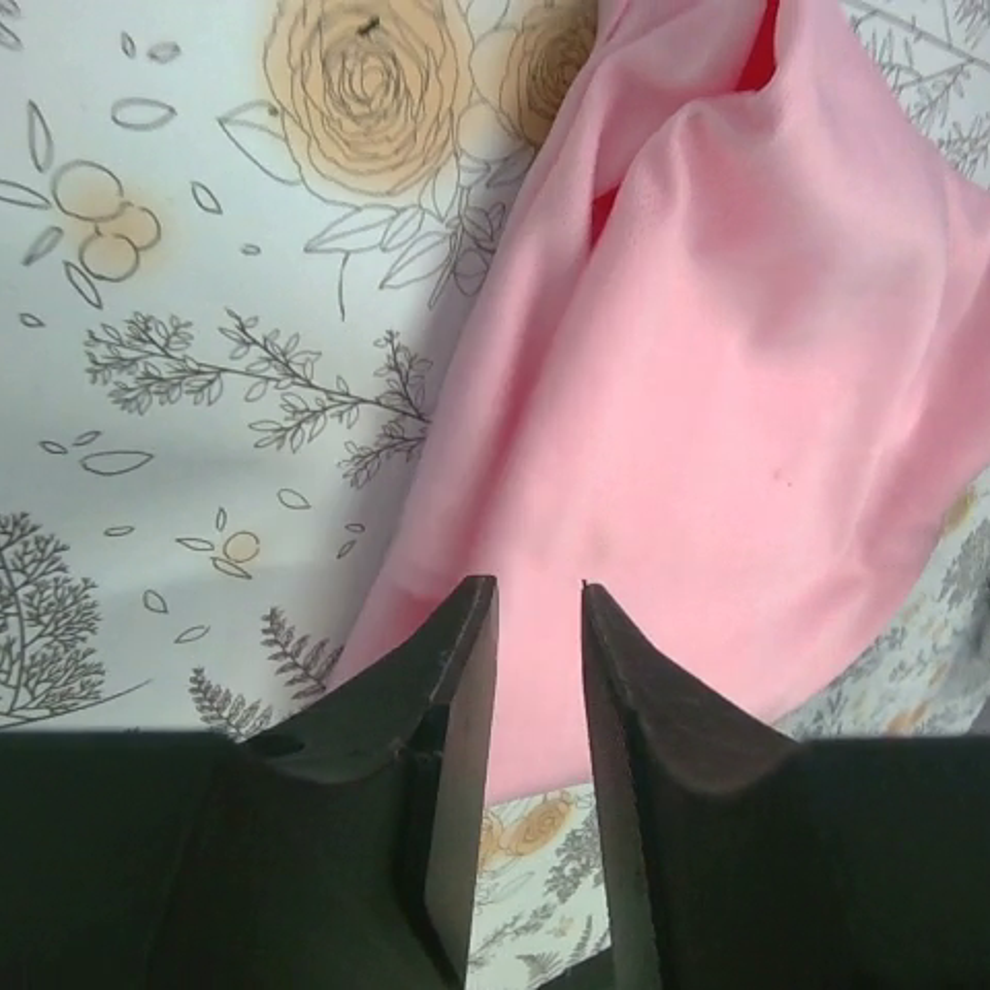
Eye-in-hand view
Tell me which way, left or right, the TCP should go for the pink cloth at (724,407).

right

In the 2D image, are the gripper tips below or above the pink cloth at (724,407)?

below

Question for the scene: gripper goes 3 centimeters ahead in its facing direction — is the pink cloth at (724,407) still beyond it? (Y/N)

Y

